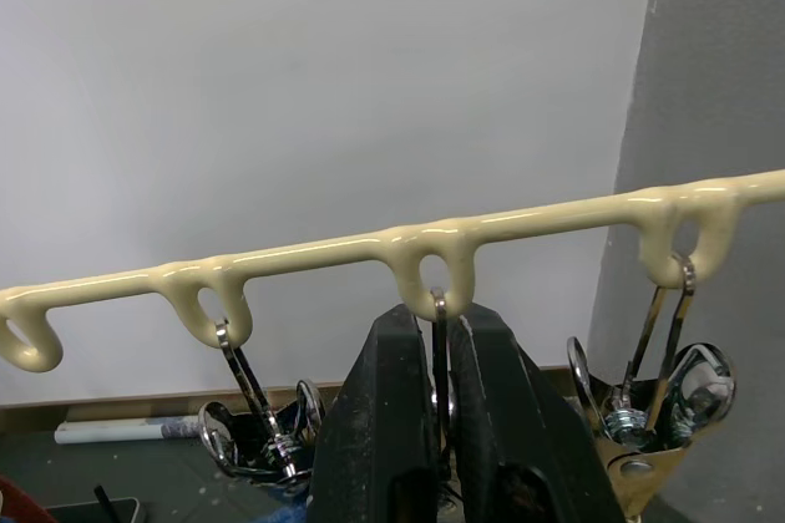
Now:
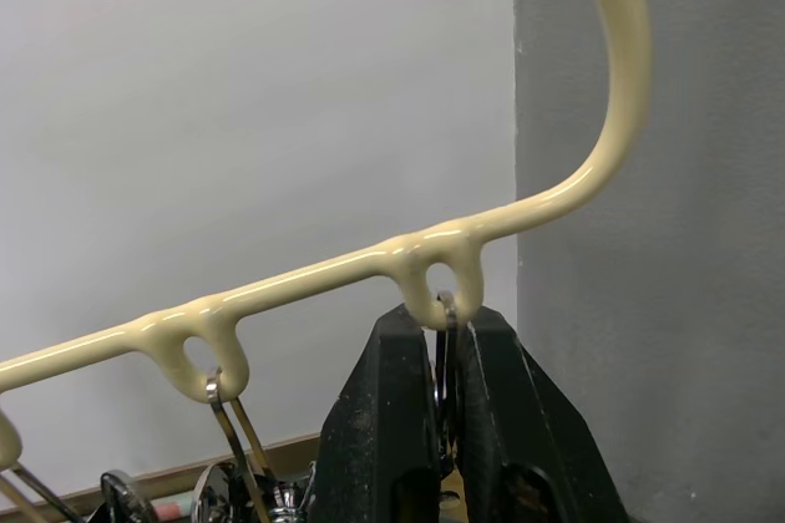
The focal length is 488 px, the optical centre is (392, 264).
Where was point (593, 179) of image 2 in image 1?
moved
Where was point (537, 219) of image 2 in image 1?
moved
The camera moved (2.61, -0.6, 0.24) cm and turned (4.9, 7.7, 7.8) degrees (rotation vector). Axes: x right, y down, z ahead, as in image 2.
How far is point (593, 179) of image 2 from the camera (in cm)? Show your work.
Match in image 1: it moved, so can't triangulate
Estimated depth ≈ 7.9 cm
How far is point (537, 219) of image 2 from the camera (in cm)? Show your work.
Match in image 1: it moved, so can't triangulate
Estimated depth ≈ 8.4 cm
